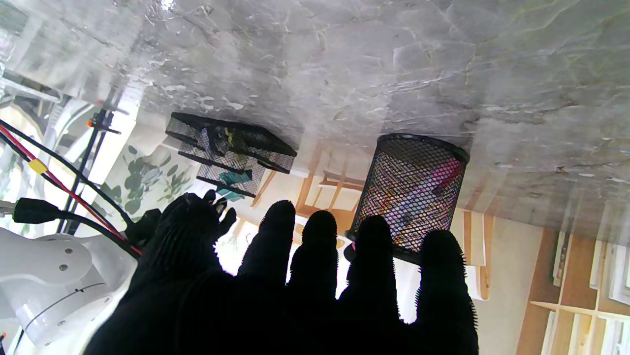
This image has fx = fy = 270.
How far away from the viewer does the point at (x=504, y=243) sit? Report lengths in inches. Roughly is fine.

17 in or so.

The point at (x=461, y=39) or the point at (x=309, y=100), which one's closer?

The closer one is the point at (x=461, y=39).

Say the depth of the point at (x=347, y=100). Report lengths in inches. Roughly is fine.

8 in.

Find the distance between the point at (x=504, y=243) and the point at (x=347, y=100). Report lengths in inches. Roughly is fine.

It comes to 15 in.

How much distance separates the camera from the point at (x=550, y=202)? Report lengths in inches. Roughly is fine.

The depth is 11 in.

